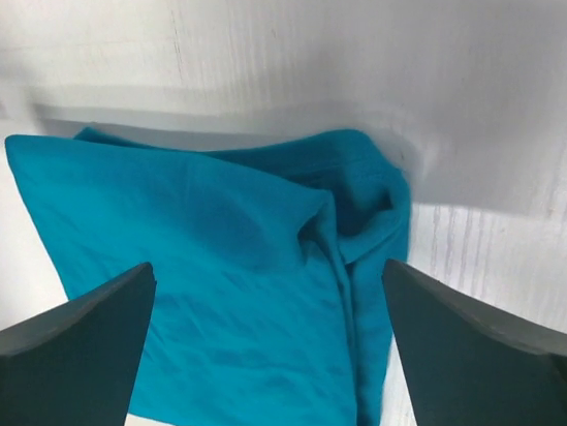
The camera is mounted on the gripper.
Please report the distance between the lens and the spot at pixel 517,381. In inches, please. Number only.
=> 2.7
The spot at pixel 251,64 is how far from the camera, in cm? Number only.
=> 18.6
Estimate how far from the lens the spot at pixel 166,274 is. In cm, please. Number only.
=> 23.9
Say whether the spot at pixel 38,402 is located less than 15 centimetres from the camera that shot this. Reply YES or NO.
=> YES.
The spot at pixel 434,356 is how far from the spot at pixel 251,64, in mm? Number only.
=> 145
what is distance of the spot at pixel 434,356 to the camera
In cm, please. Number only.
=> 10.4
